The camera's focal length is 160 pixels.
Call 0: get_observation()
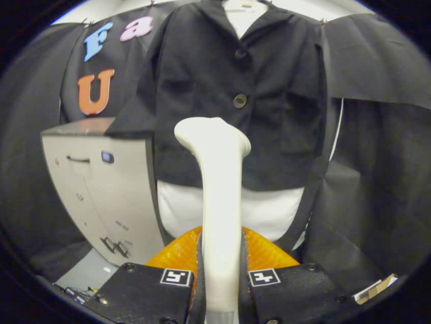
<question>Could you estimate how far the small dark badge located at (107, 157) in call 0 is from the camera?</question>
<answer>~33.7 cm.</answer>
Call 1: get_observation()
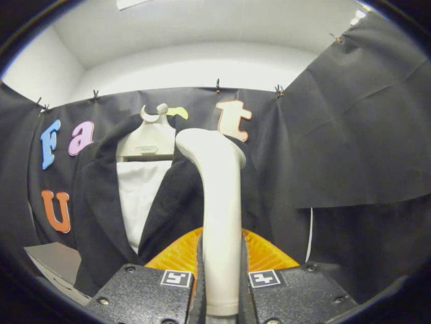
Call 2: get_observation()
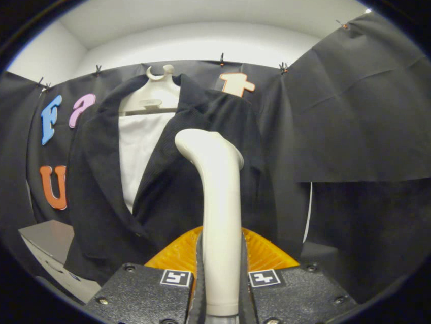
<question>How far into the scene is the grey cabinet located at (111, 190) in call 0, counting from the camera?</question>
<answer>~38.5 cm.</answer>
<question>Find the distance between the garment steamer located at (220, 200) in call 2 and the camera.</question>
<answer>~11.5 cm.</answer>
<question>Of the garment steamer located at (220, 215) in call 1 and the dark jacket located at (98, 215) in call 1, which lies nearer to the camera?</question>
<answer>The garment steamer.</answer>
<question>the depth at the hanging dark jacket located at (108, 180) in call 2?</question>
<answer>~20.6 cm.</answer>
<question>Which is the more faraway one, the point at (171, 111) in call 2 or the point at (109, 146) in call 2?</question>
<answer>The point at (171, 111) in call 2.</answer>
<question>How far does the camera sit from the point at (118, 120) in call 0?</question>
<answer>~30.4 cm.</answer>
